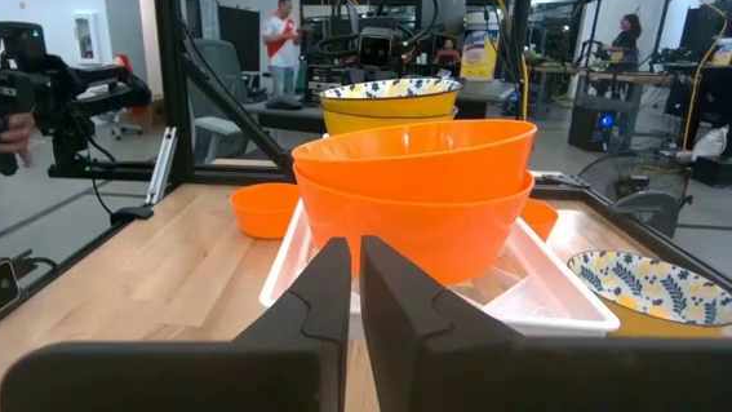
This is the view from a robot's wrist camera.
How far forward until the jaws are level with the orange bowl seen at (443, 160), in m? 0.055 metres
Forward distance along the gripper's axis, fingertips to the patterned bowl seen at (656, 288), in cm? 24.5 centimetres
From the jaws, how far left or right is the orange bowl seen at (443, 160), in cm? 3.8 centimetres right
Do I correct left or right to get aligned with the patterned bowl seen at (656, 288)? Right
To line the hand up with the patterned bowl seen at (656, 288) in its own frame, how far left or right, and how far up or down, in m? 0.320 metres right, 0.182 metres down
